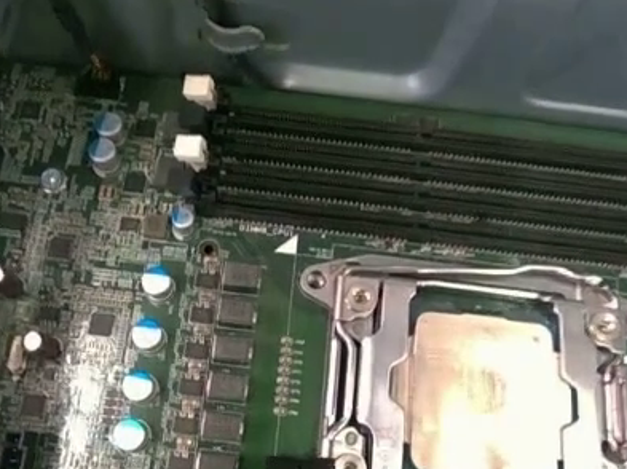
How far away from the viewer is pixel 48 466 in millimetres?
159

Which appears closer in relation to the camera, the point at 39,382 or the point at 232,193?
the point at 39,382

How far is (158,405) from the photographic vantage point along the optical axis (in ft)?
0.548

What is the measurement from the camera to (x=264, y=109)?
198 millimetres

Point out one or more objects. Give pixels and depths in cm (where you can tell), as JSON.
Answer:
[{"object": "thin wire lever", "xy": [473, 271]}, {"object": "silvery cpu cover", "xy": [380, 364], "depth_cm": 17.2}]

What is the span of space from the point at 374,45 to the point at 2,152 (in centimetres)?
11.8

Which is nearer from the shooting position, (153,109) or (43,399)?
(43,399)

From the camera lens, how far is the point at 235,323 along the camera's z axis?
17.1 centimetres

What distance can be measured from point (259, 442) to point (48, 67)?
0.134m

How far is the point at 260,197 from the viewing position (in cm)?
18.9

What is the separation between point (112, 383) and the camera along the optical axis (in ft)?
0.550

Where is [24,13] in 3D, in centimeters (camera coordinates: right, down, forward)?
(-8.2, -6.3, 17.5)

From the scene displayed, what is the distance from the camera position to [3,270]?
165mm

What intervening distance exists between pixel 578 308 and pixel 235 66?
12.5 cm

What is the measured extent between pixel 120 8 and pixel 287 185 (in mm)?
70

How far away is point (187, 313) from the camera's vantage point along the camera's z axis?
17.7 cm

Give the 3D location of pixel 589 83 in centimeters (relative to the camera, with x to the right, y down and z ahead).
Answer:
(8.2, -4.5, 19.6)
